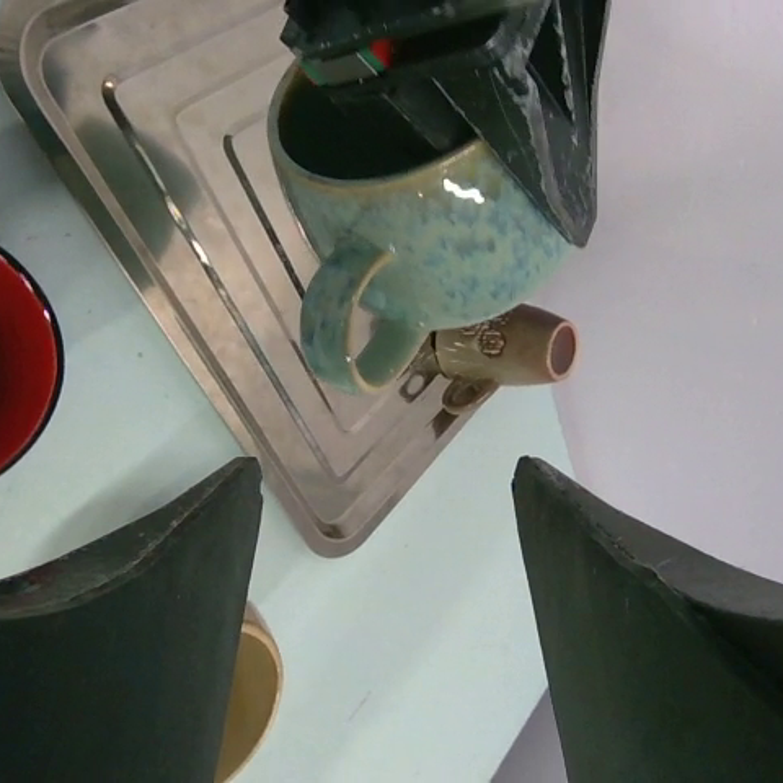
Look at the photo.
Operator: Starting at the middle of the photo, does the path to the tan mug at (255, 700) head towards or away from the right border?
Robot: away from
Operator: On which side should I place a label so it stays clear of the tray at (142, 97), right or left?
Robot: right
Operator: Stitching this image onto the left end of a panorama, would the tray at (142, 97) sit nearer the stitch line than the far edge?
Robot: no
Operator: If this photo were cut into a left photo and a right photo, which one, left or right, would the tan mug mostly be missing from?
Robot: right
